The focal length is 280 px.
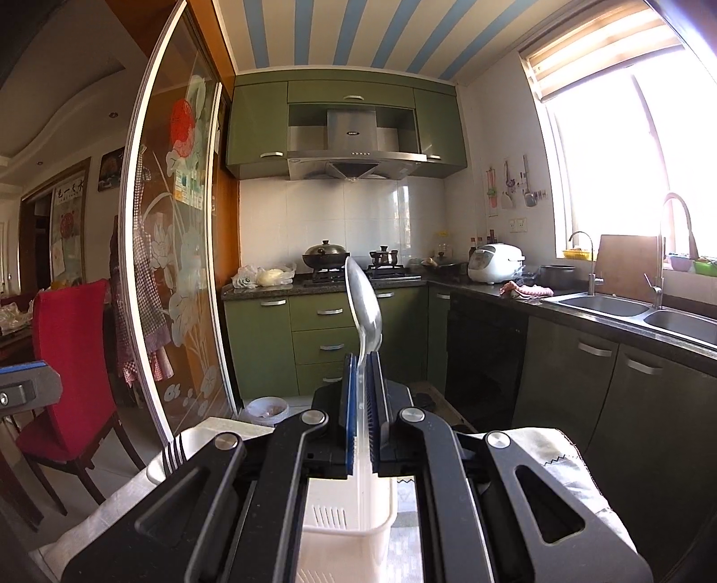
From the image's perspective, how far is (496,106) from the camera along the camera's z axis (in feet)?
4.658

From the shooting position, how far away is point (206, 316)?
4.313ft

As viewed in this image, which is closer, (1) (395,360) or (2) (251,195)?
(1) (395,360)

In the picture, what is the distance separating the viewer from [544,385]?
764 millimetres

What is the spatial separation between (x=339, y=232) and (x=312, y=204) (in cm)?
31.2

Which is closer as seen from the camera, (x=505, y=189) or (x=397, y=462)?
(x=397, y=462)

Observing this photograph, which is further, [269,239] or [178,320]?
[269,239]

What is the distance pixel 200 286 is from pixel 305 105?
139.7 centimetres

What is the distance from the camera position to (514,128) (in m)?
1.328

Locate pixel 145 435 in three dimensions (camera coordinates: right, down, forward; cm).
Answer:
(-131.1, 86.8, 117.7)

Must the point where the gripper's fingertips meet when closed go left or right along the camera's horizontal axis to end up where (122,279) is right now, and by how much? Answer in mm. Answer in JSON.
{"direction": "left", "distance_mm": 683}

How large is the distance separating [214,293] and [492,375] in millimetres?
1489

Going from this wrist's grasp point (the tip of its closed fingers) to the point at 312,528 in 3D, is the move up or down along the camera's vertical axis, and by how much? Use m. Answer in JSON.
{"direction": "down", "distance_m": 0.064}

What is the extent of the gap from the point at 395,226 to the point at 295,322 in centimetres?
114.1

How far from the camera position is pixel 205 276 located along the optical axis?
132.5 centimetres

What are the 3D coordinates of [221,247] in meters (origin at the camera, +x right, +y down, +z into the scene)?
(-0.871, -0.316, 1.624)

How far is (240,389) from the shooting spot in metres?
1.620

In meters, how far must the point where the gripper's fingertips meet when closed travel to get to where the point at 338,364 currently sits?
1.624

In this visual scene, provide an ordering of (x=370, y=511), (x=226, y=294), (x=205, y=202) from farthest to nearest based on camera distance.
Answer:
(x=226, y=294) > (x=205, y=202) > (x=370, y=511)

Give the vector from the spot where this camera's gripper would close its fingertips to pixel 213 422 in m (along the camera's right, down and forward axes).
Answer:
(-0.253, 0.186, 0.274)

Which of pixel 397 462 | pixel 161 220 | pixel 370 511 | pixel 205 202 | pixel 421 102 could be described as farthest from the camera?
pixel 421 102

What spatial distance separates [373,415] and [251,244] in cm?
212.6

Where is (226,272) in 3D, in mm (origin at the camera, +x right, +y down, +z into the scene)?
(-876, -158, 1731)

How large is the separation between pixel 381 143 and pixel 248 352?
1.897 m

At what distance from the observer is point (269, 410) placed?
1.419m

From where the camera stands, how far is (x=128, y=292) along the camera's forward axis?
1.962ft

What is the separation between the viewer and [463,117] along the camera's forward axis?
5.697ft
